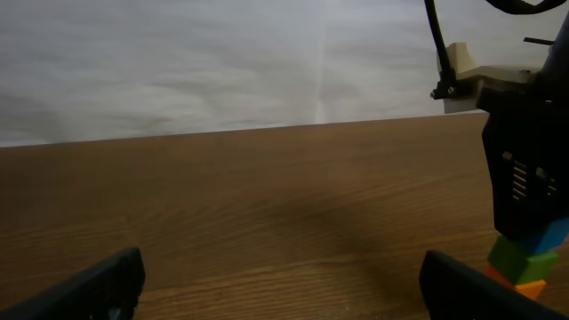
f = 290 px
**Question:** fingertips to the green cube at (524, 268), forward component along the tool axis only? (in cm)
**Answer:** Roughly 9.6 cm

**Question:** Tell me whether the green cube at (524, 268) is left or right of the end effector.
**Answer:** Right

